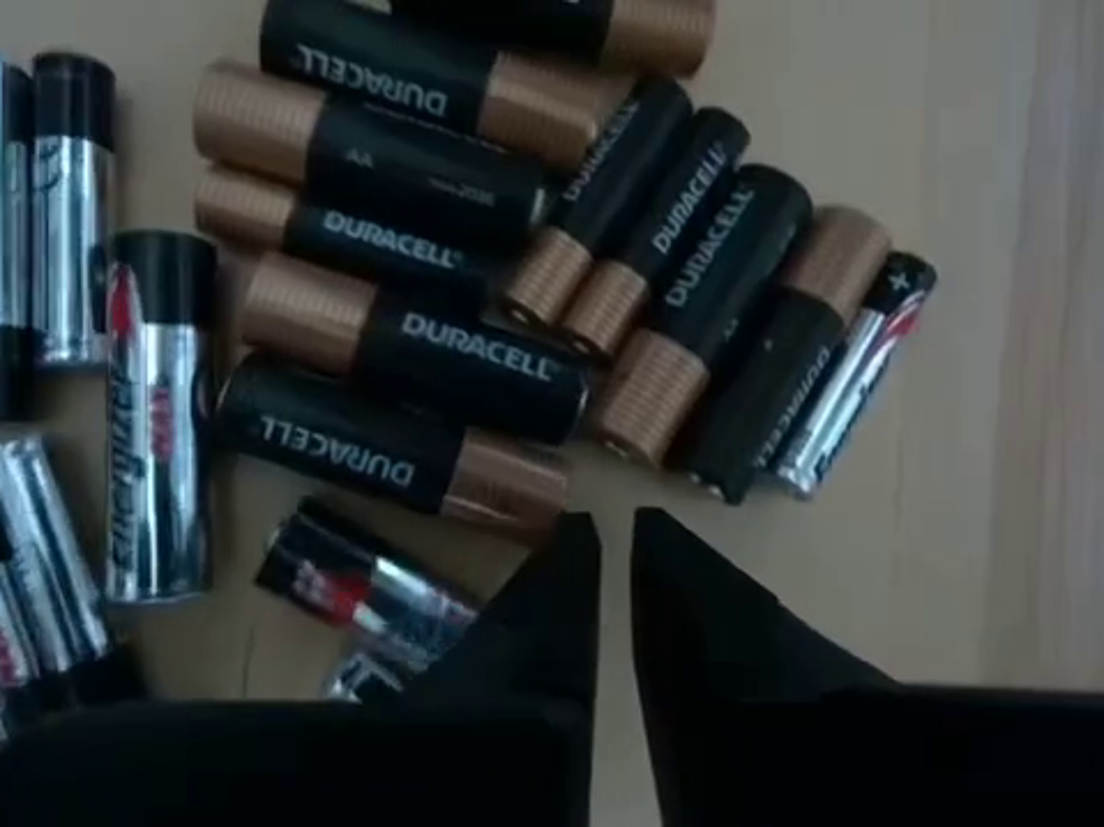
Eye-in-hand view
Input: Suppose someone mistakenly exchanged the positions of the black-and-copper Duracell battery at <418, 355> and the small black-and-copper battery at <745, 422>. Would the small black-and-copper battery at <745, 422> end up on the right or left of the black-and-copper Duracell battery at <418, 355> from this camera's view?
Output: Left.
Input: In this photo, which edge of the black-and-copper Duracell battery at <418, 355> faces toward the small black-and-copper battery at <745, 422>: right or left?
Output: Right.
